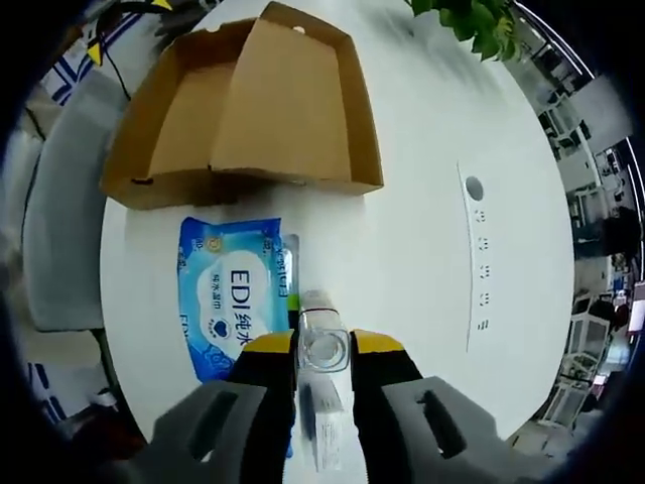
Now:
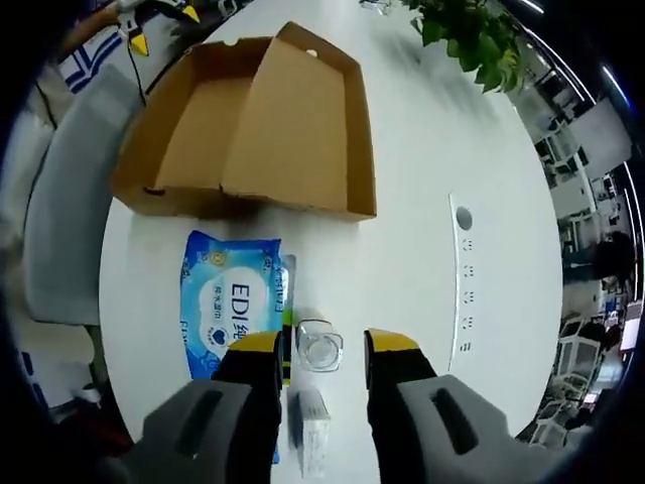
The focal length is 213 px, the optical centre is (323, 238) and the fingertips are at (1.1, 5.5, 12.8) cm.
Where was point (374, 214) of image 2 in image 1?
[380, 184]
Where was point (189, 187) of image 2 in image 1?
[177, 171]
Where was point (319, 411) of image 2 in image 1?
[333, 403]
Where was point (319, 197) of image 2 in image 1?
[319, 167]
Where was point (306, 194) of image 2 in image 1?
[304, 165]
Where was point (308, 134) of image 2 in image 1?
[302, 107]
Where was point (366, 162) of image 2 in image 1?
[367, 132]
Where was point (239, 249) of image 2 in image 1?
[235, 232]
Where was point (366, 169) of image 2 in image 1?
[368, 138]
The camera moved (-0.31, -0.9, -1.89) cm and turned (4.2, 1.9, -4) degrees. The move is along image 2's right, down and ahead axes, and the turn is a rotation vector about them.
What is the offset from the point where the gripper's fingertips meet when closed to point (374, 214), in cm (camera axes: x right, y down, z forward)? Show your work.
In image 1: (380, 184)
Lens distortion: too large to triangulate
Depth by eye ≈ 22.5 cm
Right of the camera = (x - centre x) * depth / focal length = (374 - 323) * 22.5 / 213 = 5.4 cm
Down from the camera = (y - centre y) * depth / focal length = (214 - 238) * 22.5 / 213 = -2.5 cm
Offset = (right, down, depth) - fingertips = (5.4, -2.5, 22.5) - (1.1, 5.5, 12.8) = (4.3, -8.0, 9.7) cm
If I closed now, would that point be between the fingertips? no
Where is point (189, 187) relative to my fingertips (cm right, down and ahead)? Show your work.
In image 1: (177, 171)
Lens distortion: too large to triangulate
Depth by eye ≈ 15.7 cm
Right of the camera ≈ -11.7 cm
Down from the camera ≈ -4.5 cm
Offset = (right, down, depth) - fingertips = (-11.7, -4.5, 15.7) - (1.1, 5.5, 12.8) = (-12.8, -10.0, 2.9) cm
If I closed now, would that point be between the fingertips? no
